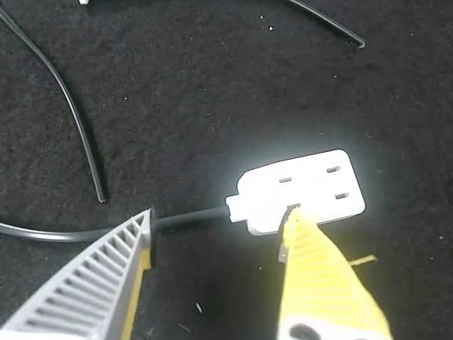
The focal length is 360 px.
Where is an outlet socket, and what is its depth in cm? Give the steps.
Location: (298, 191)
Edges: (228, 207), (357, 180)
Apparent span = √((357 − 228)² + (207 − 180)²) = 132 px
Actual span ≈ 5.6 cm
Depth = focal length × actual span ÷ apparent span = 360 × 5.6 ÷ 132 = 15.3 cm
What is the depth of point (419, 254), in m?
0.166
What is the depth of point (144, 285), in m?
0.152
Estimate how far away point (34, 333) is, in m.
0.069
